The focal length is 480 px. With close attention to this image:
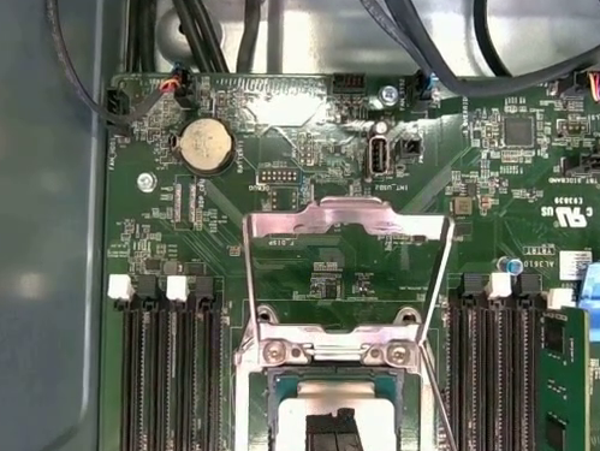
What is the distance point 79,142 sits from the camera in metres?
0.172

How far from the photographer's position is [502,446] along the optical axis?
0.577 ft

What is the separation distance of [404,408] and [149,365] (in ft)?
0.319

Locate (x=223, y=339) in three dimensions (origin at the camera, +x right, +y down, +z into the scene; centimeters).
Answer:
(-2.9, 4.4, 18.1)

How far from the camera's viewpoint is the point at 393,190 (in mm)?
187

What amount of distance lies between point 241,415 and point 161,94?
12.2 cm

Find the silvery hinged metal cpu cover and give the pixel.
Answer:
(349,219)

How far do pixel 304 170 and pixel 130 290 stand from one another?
3.10 inches

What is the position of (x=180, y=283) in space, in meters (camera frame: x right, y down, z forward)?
(-0.041, 0.020, 0.166)

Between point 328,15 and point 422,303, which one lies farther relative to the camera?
point 328,15

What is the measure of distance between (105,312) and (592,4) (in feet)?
0.789

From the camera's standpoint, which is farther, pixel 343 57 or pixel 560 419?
pixel 343 57

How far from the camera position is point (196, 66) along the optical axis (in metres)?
0.207

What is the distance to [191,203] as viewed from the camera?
0.612 ft

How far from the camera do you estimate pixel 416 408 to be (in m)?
0.177

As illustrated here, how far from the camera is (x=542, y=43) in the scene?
205mm

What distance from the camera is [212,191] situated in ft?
0.614

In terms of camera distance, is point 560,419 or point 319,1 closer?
point 560,419
